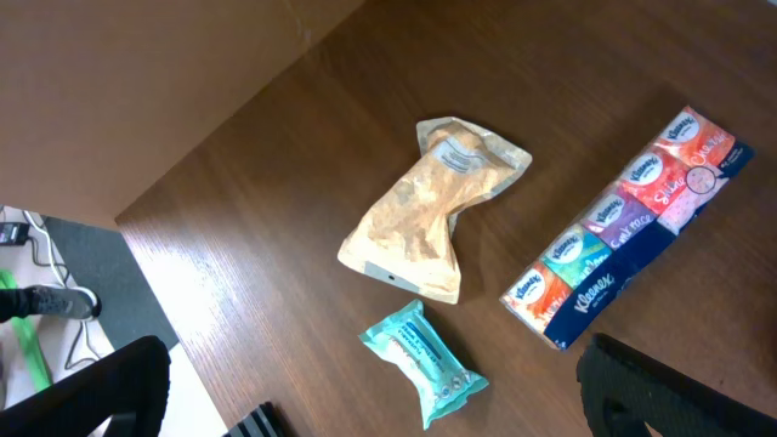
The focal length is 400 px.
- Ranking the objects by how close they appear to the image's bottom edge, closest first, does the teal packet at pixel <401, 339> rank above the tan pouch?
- Yes.
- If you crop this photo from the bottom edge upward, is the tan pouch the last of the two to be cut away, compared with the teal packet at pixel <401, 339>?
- Yes.
